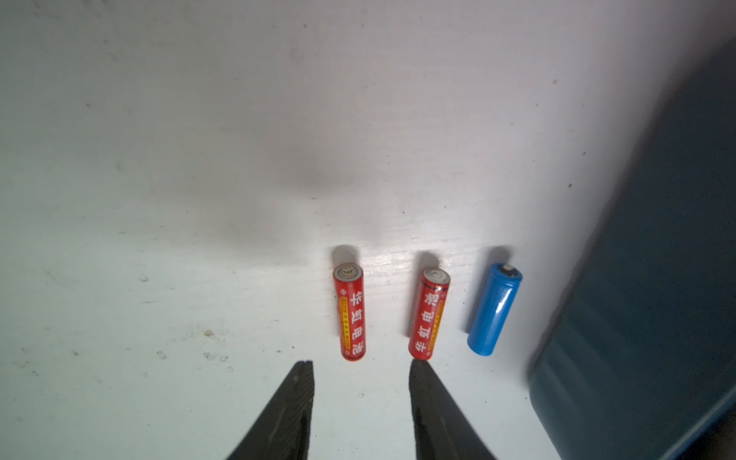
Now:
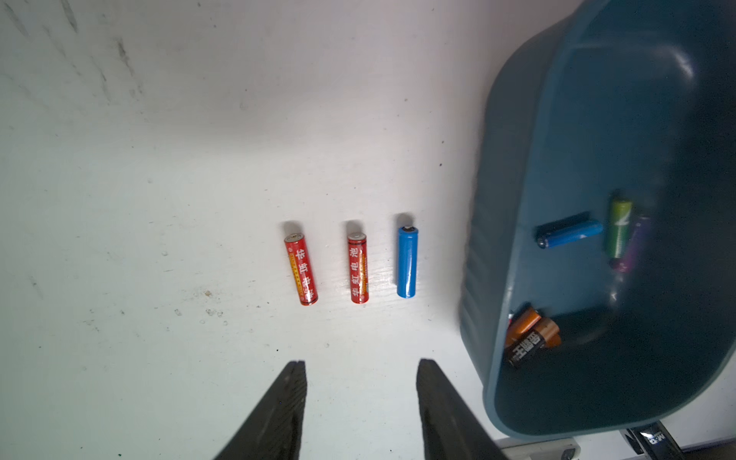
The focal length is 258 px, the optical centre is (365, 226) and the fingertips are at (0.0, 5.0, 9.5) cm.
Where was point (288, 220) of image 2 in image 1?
[340, 244]
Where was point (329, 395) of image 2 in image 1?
[353, 444]
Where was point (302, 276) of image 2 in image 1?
[353, 321]
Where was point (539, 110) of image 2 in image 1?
out of view
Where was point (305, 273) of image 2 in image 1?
[358, 317]
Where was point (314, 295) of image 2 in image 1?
[364, 347]
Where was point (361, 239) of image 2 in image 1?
[443, 280]
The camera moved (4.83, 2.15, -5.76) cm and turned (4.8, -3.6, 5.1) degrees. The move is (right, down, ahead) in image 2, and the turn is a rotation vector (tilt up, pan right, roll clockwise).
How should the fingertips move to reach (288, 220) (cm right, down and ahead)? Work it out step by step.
Same point in image 1: (340, 244)
Lens distortion: small
Without the rotation = (340, 244) rotated by (-4.8, 3.6, -5.1) degrees = (359, 267)
Disparity in x = 359 − 288 = 71 px
Pixels from centre = 359 − 365 = -6 px
Depth = (focal length × move right − pixels from centre × move ahead) ÷ disparity = (258 × 4.83 − (-6) × (-5.76)) ÷ 71 = (1246.14 − 34.56) ÷ 71 = 1211.58 ÷ 71 = 17.1 cm
Right of the camera = (x − centre x) × depth ÷ focal length = (288 − 365) × 17.1 ÷ 258 = -5.1 cm
Down from the camera = (y − centre y) × depth ÷ focal length = (220 − 226) × 17.1 ÷ 258 = -0.4 cm
Offset = (right, down, depth) − fingertips = (-5.1, -0.4, 17.1) − (0.0, 5.0, 9.5) = (-5.1, -5.4, 7.6) cm
Would the fingertips close on that exact spot? no
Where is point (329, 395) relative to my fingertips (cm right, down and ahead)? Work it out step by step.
Same point in image 1: (353, 444)
Lens distortion: small
Without the rotation = (353, 444) rotated by (-4.8, 3.6, -5.1) degrees = (391, 484)
Disparity in y = 484 − 395 = 89 px
Pixels from centre = 484 − 226 = 258 px
Depth = (focal length × move down − pixels from centre × move ahead) ÷ disparity = (258 × 2.15 − 258 × (-5.76)) ÷ 89 = (554.7 − (-1486.08)) ÷ 89 = 2040.78 ÷ 89 = 22.9 cm
Right of the camera ≈ -3.2 cm
Down from the camera ≈ 14.0 cm
Offset = (right, down, depth) − fingertips = (-3.2, 14.0, 22.9) − (0.0, 5.0, 9.5) = (-3.2, 9.0, 13.4) cm
Would the fingertips close on that exact spot? no
